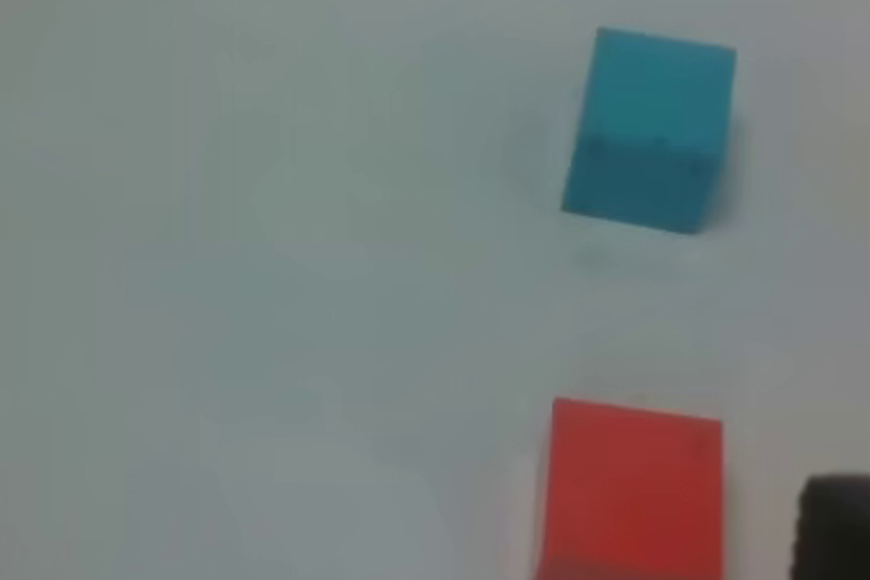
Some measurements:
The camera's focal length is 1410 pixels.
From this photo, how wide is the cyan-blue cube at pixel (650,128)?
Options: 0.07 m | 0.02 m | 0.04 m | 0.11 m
0.04 m

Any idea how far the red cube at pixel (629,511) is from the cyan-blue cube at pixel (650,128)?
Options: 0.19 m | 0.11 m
0.11 m

